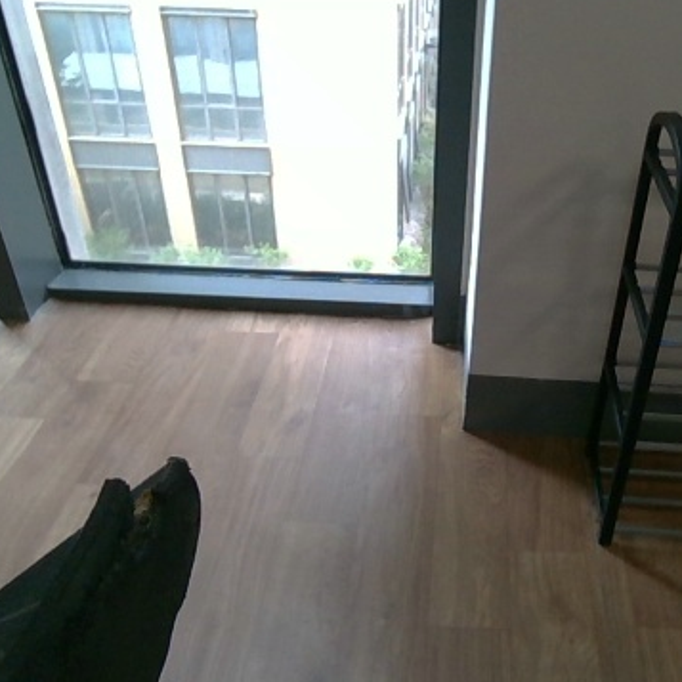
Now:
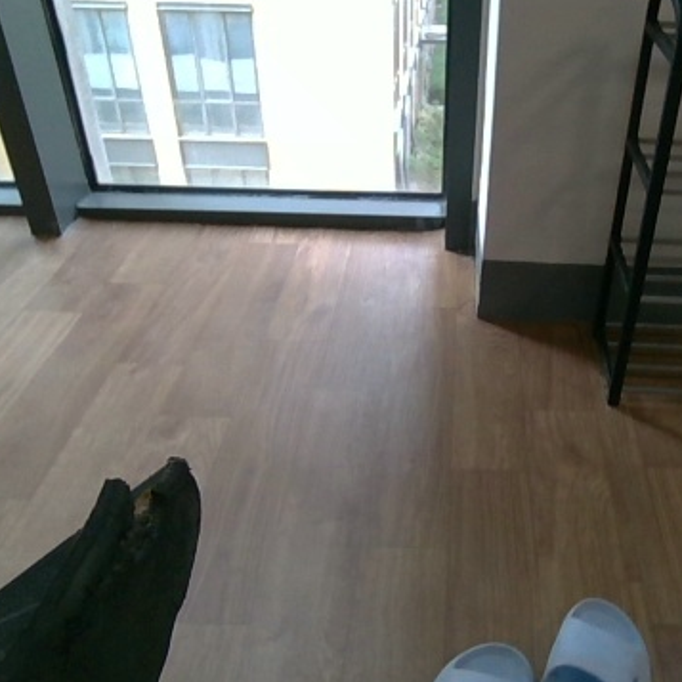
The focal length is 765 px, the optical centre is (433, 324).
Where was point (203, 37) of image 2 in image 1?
[207, 40]
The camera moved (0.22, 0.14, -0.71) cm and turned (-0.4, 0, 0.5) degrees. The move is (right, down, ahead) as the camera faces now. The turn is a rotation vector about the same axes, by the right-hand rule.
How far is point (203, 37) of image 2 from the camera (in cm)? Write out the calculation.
Same point in image 1: (207, 40)
Lens distortion: small
With the camera's turn undone = (207, 40) rotated by (0.4, 0, -0.5) degrees = (204, 36)
Shift in x = 204 − 203 = 1 px, too small to triangulate
Depth by eye ≈ 145.2 cm
